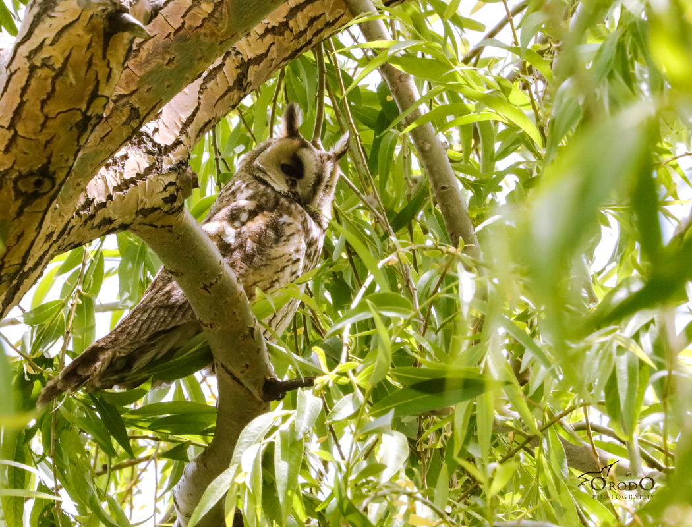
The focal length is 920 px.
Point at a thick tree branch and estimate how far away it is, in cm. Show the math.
Location: (223, 342)
Opposite edges: (188, 212), (221, 522)
Size in pixels = sqrt((221 - 188)^2 + (522 - 212)^2) = 312 px
Real size: about 24.4 cm
Depth = focal length * real size / size in pixels = 920 * 24.4 / 312 = 71.9 cm
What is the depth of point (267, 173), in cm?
104.6
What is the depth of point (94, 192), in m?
0.617
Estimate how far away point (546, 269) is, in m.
0.395
